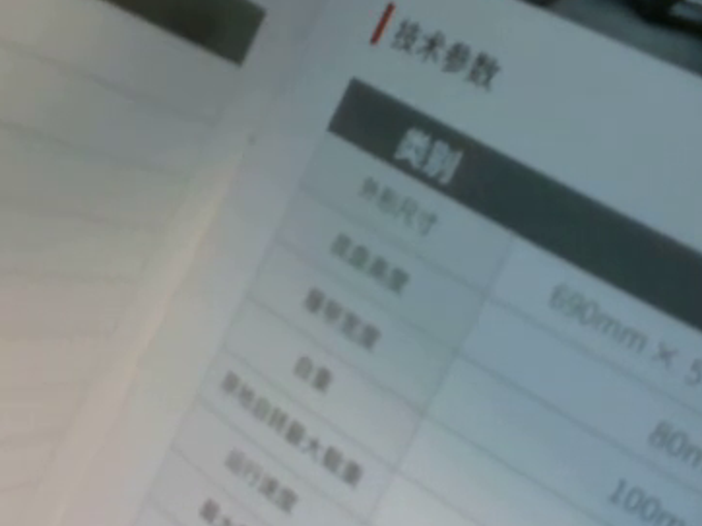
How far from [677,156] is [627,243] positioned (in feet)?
0.034

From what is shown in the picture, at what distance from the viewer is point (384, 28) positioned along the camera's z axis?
0.470ft

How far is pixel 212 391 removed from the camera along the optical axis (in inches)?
5.87

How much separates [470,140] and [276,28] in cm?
3.4

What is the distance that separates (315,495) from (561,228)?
4.3 cm

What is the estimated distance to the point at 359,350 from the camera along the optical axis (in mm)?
139

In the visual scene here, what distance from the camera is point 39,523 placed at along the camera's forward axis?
0.161 m

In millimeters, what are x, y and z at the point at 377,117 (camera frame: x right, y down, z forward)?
(3, -17, 142)

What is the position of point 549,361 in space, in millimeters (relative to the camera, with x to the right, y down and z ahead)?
(22, 11, 127)

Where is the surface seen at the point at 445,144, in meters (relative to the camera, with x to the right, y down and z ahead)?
(0.011, -0.014, 0.136)

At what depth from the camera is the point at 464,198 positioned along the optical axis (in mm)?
134

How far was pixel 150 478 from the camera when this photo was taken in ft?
0.501

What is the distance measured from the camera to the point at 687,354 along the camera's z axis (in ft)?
0.396

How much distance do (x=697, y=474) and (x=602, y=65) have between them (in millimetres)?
44

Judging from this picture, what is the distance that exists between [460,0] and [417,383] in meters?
0.044

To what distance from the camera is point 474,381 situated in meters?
0.131

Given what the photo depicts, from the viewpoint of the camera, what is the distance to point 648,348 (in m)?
0.122

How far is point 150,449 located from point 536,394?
0.054 metres
